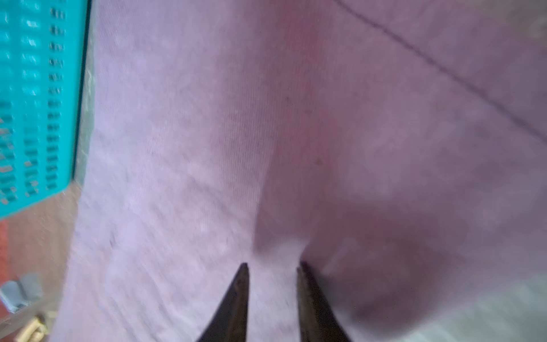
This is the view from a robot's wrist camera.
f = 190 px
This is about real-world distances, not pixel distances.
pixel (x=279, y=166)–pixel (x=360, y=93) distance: 4.6 centimeters
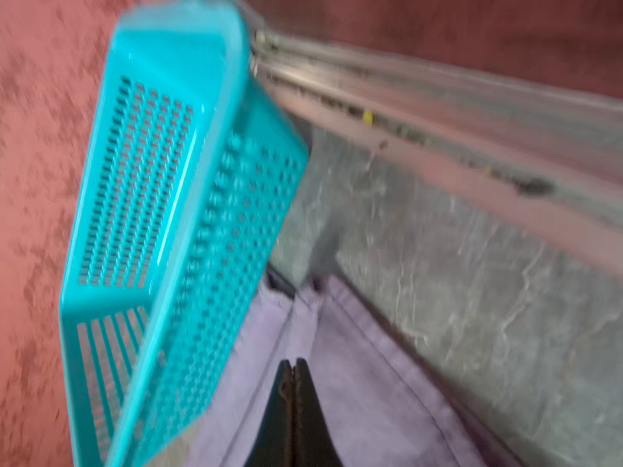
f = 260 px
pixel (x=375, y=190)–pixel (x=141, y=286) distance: 35.8 centimeters
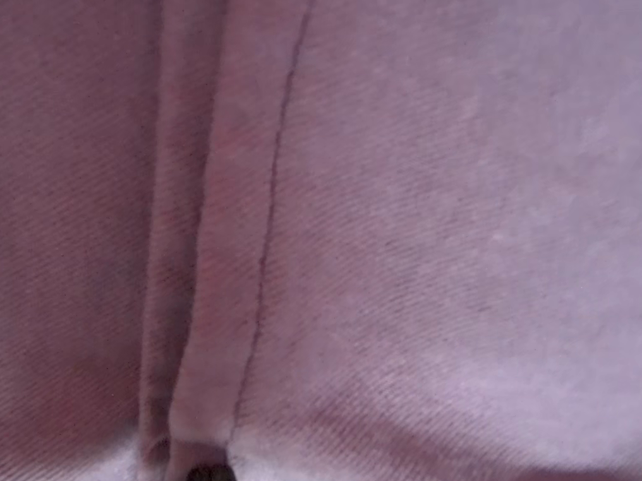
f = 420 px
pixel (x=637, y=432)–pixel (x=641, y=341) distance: 2.6 centimeters
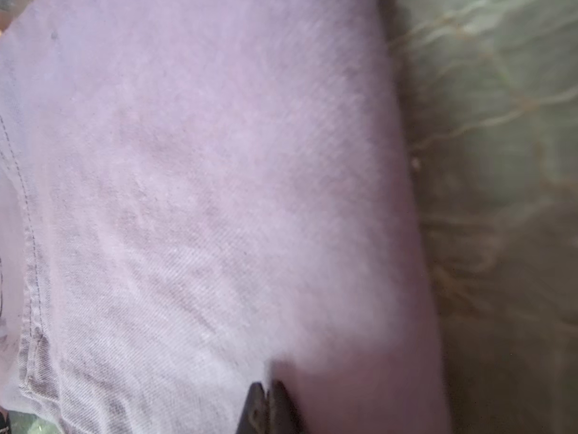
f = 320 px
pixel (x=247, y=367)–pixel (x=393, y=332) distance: 4.7 centimeters
